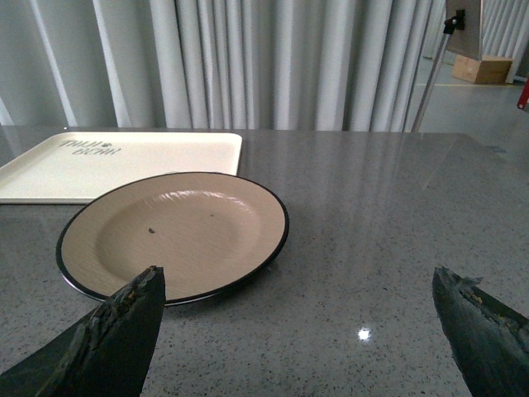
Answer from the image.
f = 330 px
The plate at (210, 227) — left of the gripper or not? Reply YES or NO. YES
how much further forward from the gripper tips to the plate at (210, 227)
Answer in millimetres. Approximately 231 millimetres
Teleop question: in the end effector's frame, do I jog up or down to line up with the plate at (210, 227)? Down
